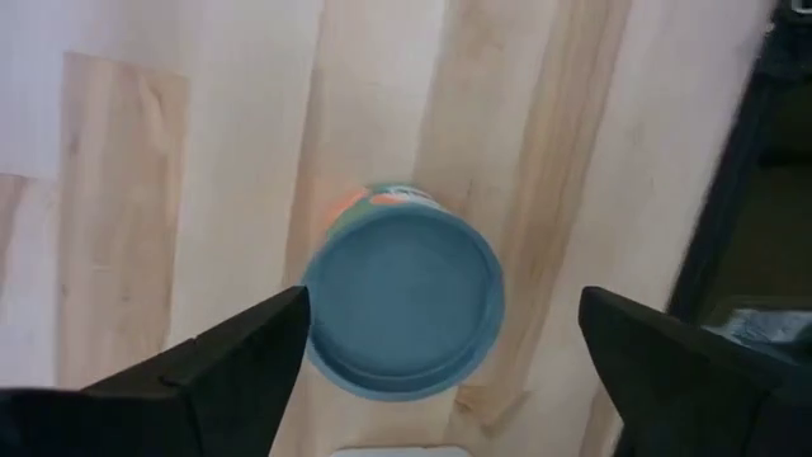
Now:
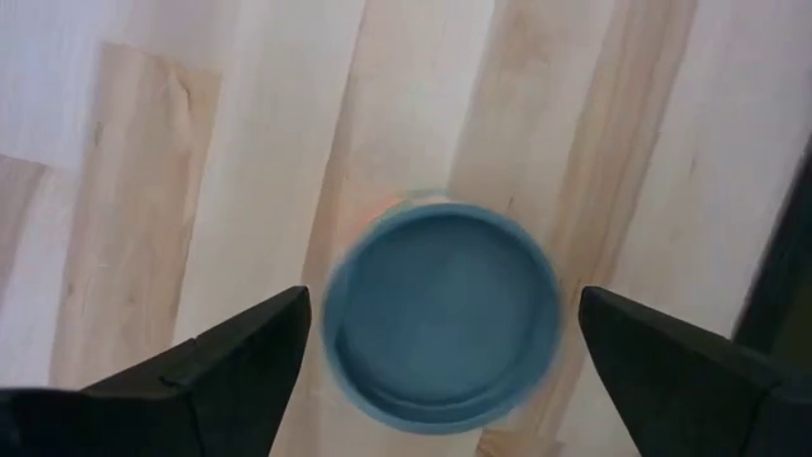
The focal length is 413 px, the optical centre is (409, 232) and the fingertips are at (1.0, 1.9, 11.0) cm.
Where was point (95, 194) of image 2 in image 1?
[78, 201]
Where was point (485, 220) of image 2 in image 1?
[438, 218]
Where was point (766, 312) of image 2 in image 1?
[697, 275]
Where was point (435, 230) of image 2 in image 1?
[395, 227]
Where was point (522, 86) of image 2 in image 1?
[477, 73]
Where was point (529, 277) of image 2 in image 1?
[478, 263]
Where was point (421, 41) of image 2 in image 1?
[380, 36]
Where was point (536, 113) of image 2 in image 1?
[491, 98]
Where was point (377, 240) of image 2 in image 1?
[343, 239]
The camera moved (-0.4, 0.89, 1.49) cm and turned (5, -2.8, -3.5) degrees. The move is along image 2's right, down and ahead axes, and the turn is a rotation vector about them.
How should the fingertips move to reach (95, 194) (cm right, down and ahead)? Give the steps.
In image 1: (78, 201)
Lens distortion: small
Without the rotation = (78, 201) rotated by (-5, 2.8, 3.5) degrees = (113, 219)
Disparity in y = 219 − 194 = 25 px
Pixels from centre = 219 − 232 = -13 px
Depth = (focal length × move down − pixels from centre × move ahead) ÷ disparity = (413 × 0.89 − (-13) × 1.49) ÷ 25 = (367.57 − (-19.37)) ÷ 25 = 386.94 ÷ 25 = 15.5 cm
Right of the camera ≈ -12.0 cm
Down from the camera ≈ -1.4 cm
From the fingertips = (right, down, depth) − fingertips = (-12.0, -1.4, 15.5) − (1.0, 1.9, 11.0) = (-13.0, -3.3, 4.5) cm
Is that point where the fingertips would close? no
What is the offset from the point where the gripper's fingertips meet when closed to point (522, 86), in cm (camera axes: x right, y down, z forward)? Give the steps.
In image 1: (477, 73)
Lens distortion: small
Without the rotation = (477, 73) rotated by (-5, 2.8, 3.5) degrees = (504, 117)
Disparity in y = 117 − 86 = 31 px
Pixels from centre = 117 − 232 = -115 px
Depth = (focal length × move down − pixels from centre × move ahead) ÷ disparity = (413 × 0.89 − (-115) × 1.49) ÷ 31 = (367.57 − (-171.35)) ÷ 31 = 538.92 ÷ 31 = 17.4 cm
Right of the camera = (x − centre x) × depth ÷ focal length = (522 − 409) × 17.4 ÷ 413 = 4.8 cm
Down from the camera = (y − centre y) × depth ÷ focal length = (86 − 232) × 17.4 ÷ 413 = -6.2 cm
From the fingertips = (right, down, depth) − fingertips = (4.8, -6.2, 17.4) − (1.0, 1.9, 11.0) = (3.8, -8.1, 6.4) cm
Is that point where the fingertips would close? no
